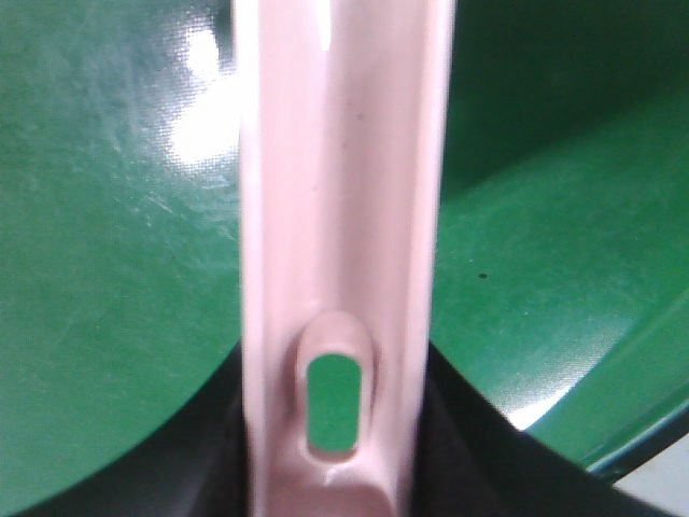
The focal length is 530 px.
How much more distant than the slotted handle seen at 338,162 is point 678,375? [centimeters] 9.3cm.
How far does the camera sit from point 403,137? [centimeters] 10.2cm.
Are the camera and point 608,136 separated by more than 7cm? Yes.
